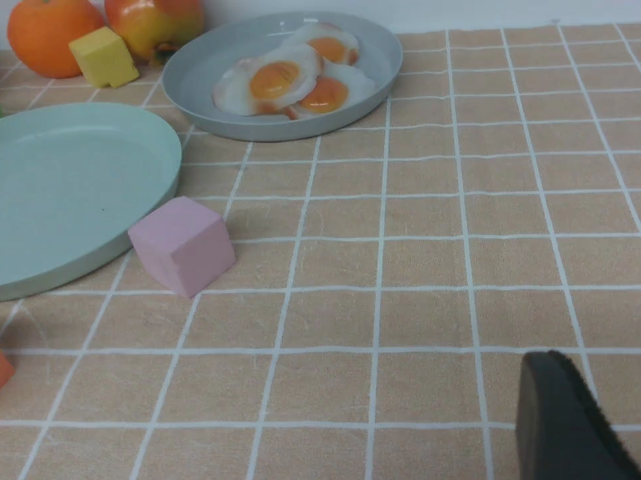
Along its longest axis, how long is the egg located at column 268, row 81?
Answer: Approx. 89 mm.
